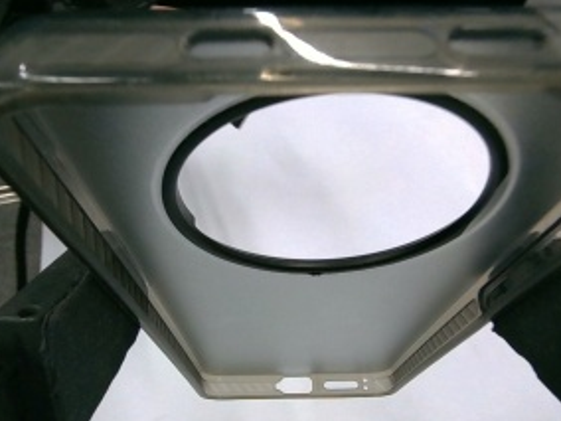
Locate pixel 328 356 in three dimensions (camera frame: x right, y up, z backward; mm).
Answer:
(15, -45, -132)

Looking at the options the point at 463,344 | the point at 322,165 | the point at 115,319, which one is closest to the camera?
the point at 115,319

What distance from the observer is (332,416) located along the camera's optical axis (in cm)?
25.8

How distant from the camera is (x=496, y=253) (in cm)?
7.2

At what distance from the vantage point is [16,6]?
28.0cm

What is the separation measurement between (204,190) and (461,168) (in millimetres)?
267

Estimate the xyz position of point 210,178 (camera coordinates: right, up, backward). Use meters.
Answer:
(-0.068, 0.031, -0.419)

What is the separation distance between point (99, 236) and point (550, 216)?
6.7cm

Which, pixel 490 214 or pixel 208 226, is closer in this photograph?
pixel 490 214

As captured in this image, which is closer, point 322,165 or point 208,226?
point 208,226

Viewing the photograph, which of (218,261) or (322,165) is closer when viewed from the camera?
(218,261)

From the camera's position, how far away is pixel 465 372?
283 mm

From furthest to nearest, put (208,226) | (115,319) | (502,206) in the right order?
(208,226) > (115,319) > (502,206)

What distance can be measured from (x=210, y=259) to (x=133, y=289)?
18mm

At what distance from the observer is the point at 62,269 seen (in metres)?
0.076

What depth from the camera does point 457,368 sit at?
28.5cm

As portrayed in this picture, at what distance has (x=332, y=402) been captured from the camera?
0.867ft

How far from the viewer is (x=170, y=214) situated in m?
0.063

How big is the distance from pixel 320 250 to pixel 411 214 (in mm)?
99

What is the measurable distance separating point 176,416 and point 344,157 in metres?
0.302

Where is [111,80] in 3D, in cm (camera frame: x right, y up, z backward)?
(-1.6, 1.2, -4.1)

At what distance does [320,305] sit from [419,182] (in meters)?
0.368

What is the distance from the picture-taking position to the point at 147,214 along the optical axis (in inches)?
2.46
